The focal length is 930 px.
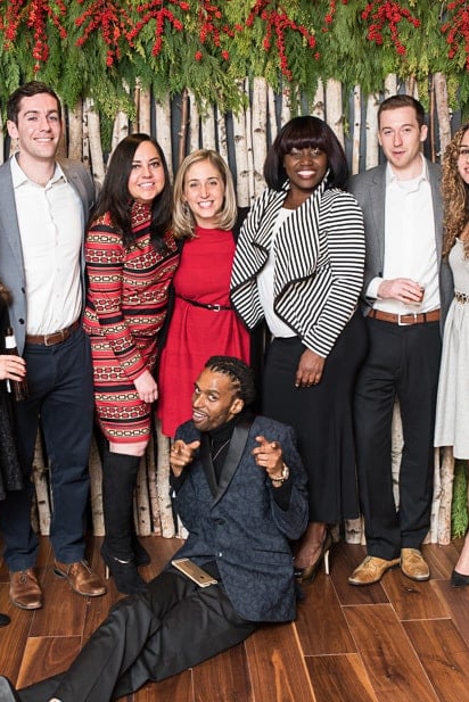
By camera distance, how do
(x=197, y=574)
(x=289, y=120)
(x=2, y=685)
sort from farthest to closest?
1. (x=289, y=120)
2. (x=197, y=574)
3. (x=2, y=685)

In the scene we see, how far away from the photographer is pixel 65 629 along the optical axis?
328cm

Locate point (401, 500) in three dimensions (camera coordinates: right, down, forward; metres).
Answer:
(0.68, 0.61, 3.79)

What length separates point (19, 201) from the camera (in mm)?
3311

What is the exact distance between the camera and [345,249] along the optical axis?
333cm

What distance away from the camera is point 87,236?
11.0ft

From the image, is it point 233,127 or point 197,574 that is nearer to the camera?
point 197,574

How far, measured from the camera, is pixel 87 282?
3.48 m

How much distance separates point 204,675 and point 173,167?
81.5 inches

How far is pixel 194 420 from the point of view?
3.14 m

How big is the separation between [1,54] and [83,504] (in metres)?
1.85

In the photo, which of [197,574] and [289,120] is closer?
[197,574]

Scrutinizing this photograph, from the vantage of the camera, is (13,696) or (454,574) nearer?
(13,696)

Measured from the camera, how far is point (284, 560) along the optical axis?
3151 millimetres

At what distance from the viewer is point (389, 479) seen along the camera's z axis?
370 centimetres

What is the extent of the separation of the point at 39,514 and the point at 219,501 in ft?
4.27

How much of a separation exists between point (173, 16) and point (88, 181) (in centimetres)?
75

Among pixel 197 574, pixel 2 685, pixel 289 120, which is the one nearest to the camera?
pixel 2 685

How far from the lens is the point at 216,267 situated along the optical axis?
11.5 feet

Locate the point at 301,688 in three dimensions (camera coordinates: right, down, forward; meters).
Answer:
(0.21, 1.04, 2.87)

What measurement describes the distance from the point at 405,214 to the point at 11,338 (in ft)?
4.94

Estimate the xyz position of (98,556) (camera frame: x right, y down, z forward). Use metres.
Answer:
(-0.57, 0.87, 3.91)

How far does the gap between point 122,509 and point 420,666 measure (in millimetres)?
1253
